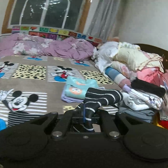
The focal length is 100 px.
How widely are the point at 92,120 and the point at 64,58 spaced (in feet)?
4.21

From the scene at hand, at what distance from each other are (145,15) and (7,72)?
202.7 centimetres

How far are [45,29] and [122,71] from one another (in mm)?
1390

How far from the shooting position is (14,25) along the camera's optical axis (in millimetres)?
1081

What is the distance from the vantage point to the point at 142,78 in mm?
663

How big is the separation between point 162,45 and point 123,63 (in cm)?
75.2

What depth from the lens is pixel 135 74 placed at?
0.70 metres

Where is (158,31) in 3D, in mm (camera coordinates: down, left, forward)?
(-754, -1079, 915)

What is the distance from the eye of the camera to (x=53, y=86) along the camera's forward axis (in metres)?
0.60

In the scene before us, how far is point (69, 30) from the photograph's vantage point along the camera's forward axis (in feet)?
4.91

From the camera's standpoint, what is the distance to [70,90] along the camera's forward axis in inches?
19.32

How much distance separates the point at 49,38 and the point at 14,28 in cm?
70.5

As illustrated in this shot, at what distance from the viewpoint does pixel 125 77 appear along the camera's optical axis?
828mm

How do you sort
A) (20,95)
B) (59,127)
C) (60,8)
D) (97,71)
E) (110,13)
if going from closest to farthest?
(59,127) → (20,95) → (97,71) → (60,8) → (110,13)

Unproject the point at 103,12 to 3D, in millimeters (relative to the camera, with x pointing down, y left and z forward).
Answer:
(-1367, -360, 1429)

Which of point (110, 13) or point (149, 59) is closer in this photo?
point (149, 59)

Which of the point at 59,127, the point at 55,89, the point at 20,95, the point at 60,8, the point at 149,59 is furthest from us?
the point at 60,8

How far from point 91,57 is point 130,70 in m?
0.82

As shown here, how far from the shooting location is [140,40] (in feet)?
4.17

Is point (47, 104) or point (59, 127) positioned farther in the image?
point (47, 104)

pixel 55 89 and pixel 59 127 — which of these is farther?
pixel 55 89

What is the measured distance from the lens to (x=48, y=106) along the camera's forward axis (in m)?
0.43

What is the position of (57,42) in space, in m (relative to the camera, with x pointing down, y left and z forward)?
(-0.659, 0.425, 1.408)
